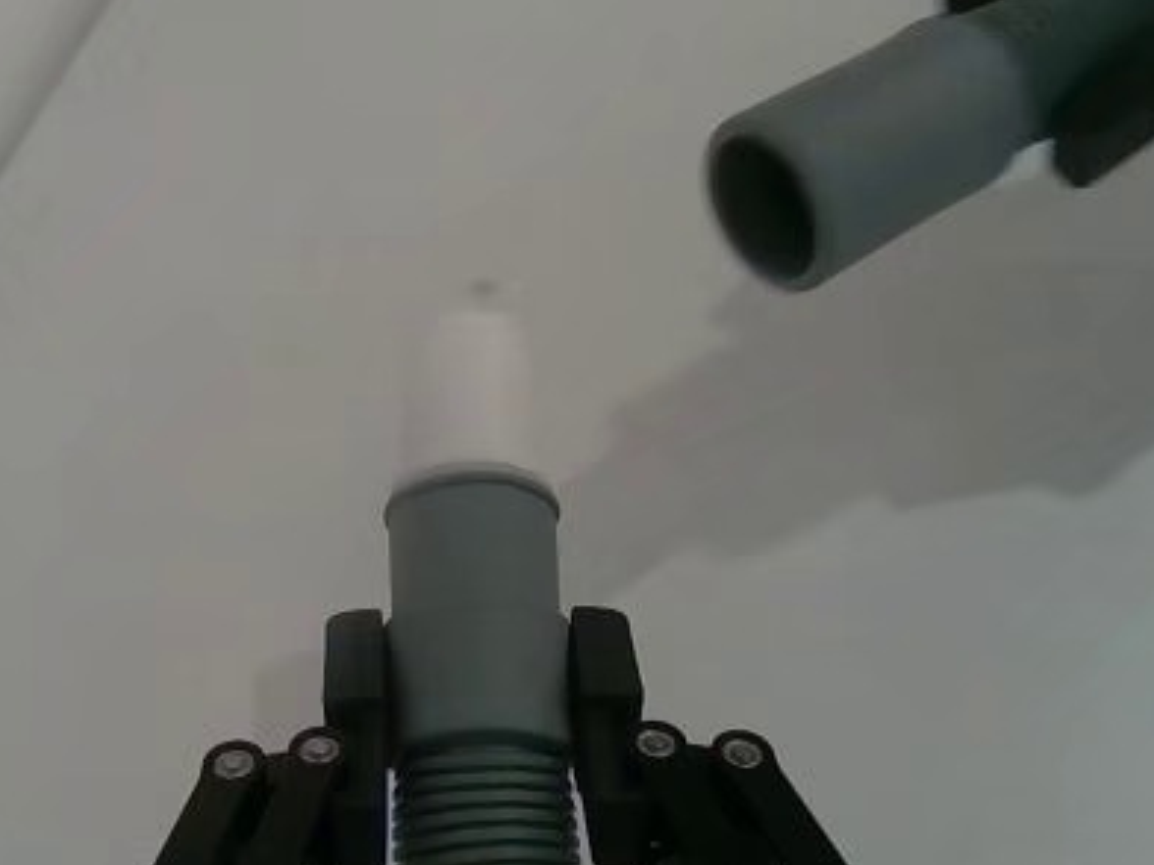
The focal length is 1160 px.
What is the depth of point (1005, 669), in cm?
22.5
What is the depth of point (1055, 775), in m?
0.21
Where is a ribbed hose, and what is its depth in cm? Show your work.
Pixel: (481, 810)
Endpoints: (395, 817), (572, 817)
Span in the image = 572 − 395 = 177 px
Physical span ≈ 2.2 cm
Distance = focal length × physical span / span in the image = 1160 × 2.2 / 177 = 14.4 cm
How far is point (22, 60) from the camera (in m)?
0.38
